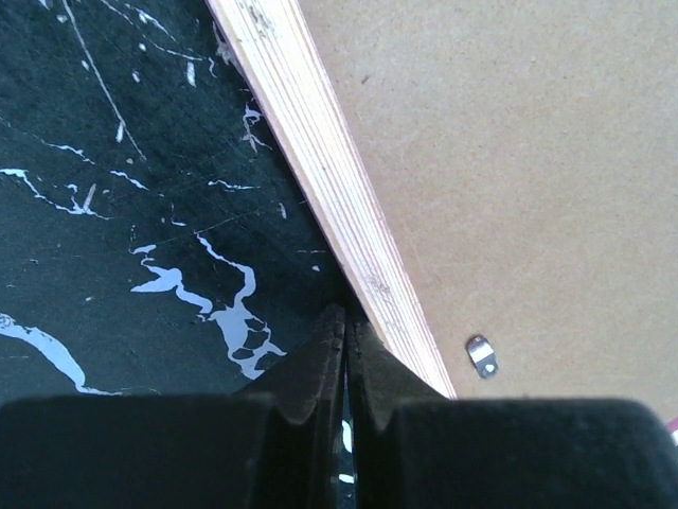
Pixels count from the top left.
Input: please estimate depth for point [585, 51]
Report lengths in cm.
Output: The depth is 11.9 centimetres.
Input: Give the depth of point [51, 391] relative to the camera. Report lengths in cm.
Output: About 13.4 centimetres from the camera.
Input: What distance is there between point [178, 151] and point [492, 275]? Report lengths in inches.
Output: approx 3.9 inches
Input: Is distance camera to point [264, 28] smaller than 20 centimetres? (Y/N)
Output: Y
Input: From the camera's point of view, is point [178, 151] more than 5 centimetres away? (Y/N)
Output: Y
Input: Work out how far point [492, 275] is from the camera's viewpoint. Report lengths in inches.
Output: Roughly 5.8 inches from the viewpoint.
